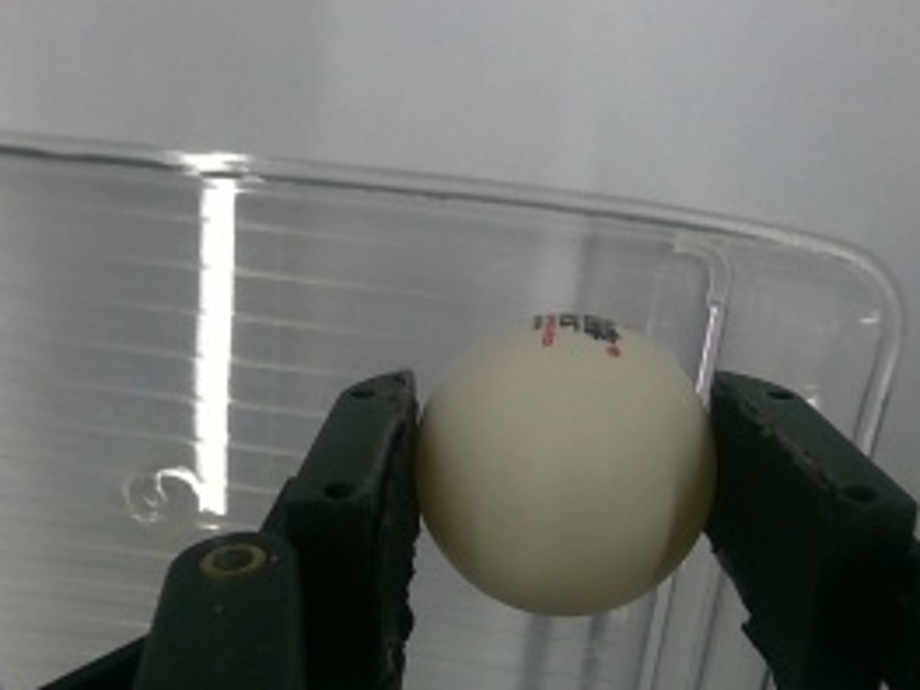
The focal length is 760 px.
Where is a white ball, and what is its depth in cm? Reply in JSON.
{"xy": [564, 439], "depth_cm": 7.5}
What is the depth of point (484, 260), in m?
0.174
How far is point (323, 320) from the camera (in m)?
0.178
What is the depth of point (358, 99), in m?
0.166
